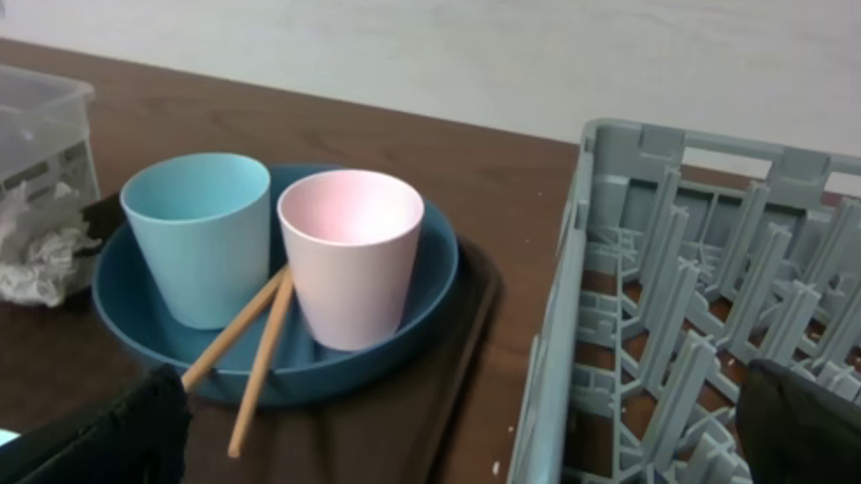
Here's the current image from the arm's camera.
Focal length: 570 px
Is it untrue that the light-blue cup at pixel [195, 199] is not right of the pink cup at pixel [351, 209]?
=> no
If the pink cup at pixel [351, 209] slides left in the image, does the sideways gap between it and the light-blue cup at pixel [195, 199] get smaller?
=> yes
